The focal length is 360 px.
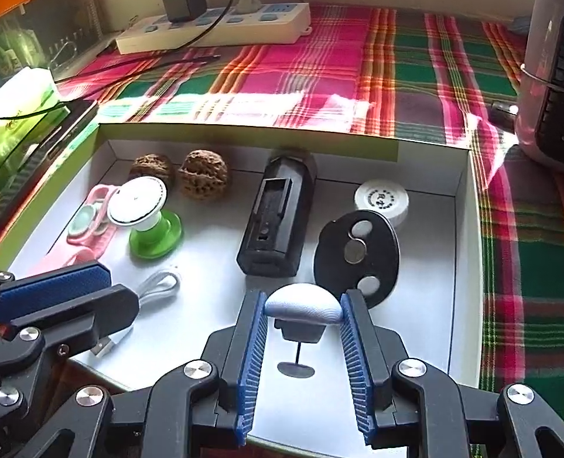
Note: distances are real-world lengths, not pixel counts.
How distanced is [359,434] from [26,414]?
113 millimetres

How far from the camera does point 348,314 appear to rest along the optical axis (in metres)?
0.105

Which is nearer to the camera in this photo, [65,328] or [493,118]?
[65,328]

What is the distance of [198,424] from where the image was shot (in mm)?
68

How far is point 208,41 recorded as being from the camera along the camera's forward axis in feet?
1.188

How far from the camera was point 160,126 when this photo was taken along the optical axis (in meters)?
0.209

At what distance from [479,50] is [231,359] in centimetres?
37.6

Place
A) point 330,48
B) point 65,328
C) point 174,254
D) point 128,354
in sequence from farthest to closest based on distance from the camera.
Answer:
point 330,48, point 174,254, point 128,354, point 65,328

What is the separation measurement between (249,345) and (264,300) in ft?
0.083

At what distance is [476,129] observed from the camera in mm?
216

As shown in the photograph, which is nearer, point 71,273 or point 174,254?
point 71,273

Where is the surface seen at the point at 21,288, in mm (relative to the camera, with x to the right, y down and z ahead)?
(-101, 24, 112)

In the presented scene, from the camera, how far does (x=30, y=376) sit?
0.260 ft

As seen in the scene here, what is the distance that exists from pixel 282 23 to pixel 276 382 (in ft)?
1.081

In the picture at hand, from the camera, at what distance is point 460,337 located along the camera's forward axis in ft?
0.418

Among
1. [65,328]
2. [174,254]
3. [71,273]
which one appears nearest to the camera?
[65,328]

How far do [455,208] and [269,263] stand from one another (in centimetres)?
10.2

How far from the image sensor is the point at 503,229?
16.7cm

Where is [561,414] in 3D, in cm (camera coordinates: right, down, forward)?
(11.7, 8.2, 10.3)

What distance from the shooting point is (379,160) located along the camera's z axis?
0.589ft

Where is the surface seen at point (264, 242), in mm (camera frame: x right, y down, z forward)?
(-8, 6, 159)

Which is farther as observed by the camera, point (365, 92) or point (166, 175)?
point (365, 92)

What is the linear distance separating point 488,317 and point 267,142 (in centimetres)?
14.5
